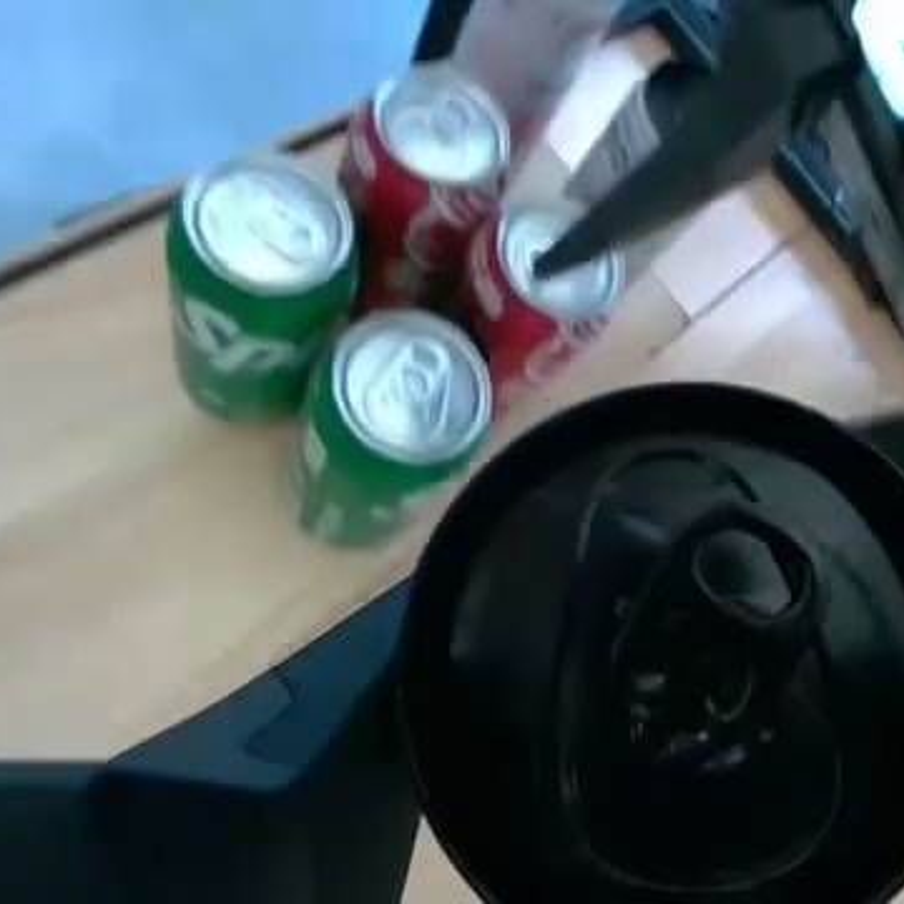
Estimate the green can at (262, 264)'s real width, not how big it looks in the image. 6.1 centimeters
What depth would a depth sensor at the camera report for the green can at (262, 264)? 26.9 centimeters
